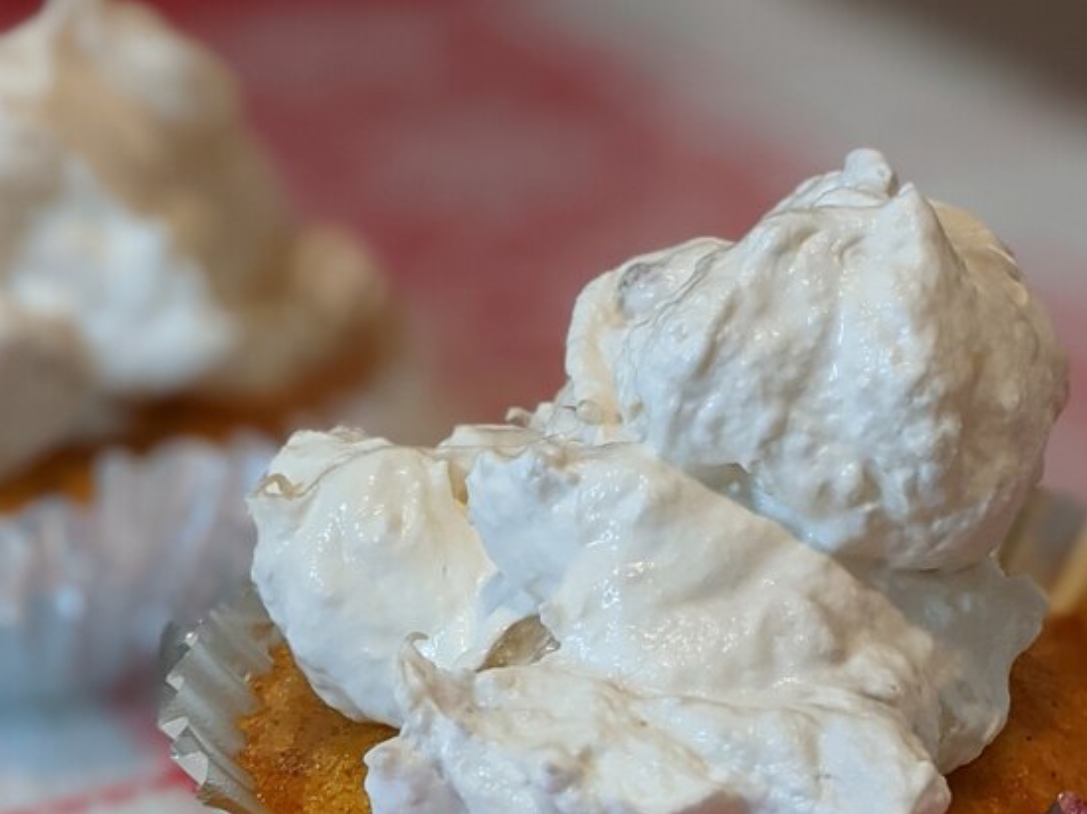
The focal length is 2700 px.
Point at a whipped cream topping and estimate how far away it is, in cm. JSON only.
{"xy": [674, 583], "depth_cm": 17.1}
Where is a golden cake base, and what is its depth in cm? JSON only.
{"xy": [990, 791], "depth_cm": 18.0}
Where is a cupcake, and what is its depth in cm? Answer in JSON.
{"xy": [711, 674], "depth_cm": 16.9}
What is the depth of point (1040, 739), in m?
0.185
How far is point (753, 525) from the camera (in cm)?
17.2
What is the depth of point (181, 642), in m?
0.197
